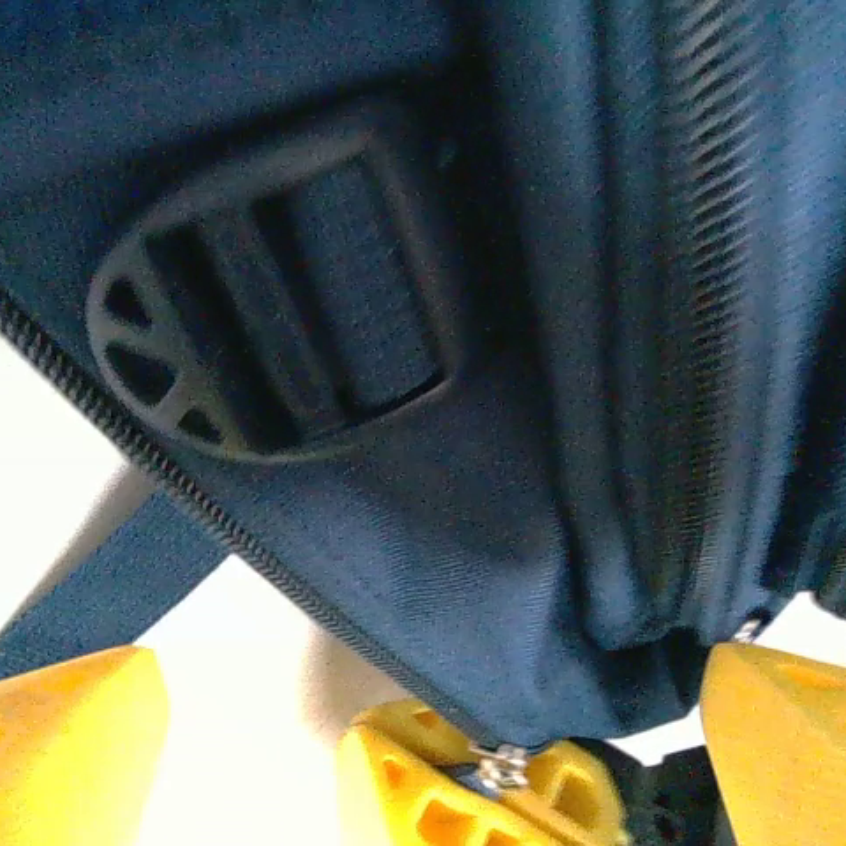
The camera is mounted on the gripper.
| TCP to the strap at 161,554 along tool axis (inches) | 1.9 |
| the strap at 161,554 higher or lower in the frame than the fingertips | higher |
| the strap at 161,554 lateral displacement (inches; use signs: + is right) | -2.2 |
